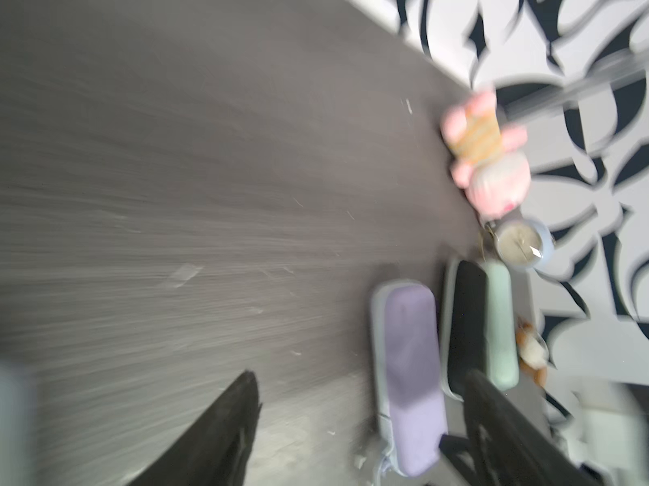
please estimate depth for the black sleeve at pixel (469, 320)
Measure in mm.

Roughly 350 millimeters from the viewpoint.

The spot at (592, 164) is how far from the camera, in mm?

Estimated at 537 millimeters.

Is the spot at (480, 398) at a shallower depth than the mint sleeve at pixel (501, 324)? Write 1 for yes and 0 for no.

1

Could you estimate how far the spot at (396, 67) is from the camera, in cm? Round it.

That's 40 centimeters.

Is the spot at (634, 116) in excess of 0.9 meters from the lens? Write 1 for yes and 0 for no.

0

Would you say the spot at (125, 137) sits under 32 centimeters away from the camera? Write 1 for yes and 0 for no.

1

